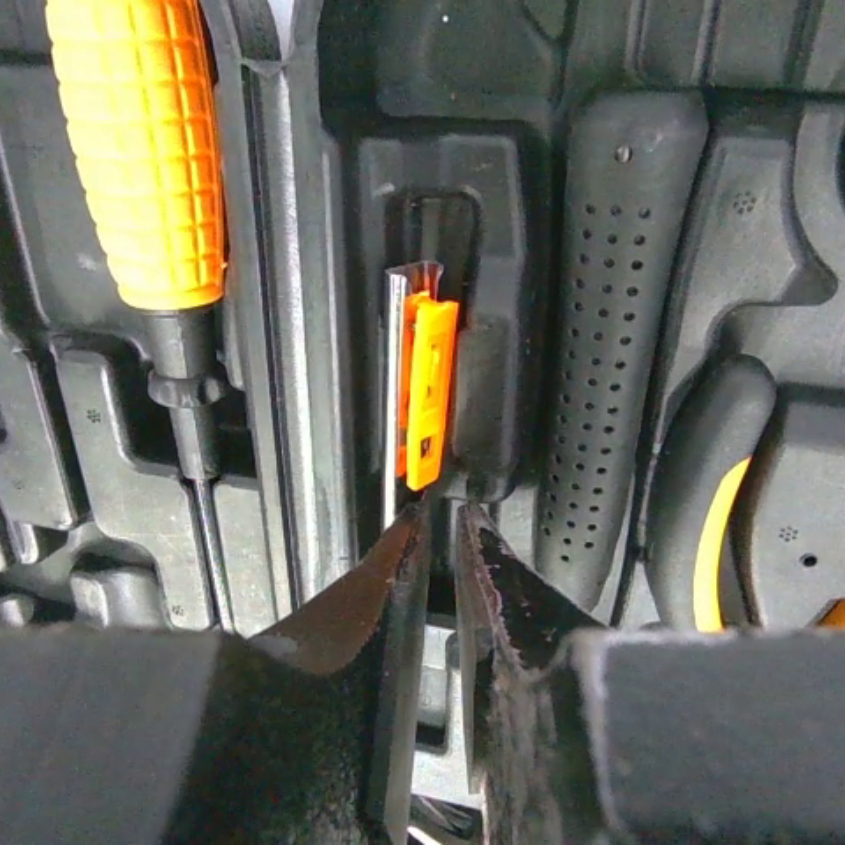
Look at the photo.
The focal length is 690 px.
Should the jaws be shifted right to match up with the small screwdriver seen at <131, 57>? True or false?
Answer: False
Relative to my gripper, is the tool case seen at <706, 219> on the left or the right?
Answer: Right, no doubt.
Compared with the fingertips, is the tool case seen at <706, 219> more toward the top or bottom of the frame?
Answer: The tool case seen at <706, 219> is closer to the top edge than the fingertips.
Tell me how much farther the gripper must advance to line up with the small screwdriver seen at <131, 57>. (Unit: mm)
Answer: 36 mm or so.
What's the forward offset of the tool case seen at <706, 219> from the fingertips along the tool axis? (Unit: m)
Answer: Approximately 0.017 m.
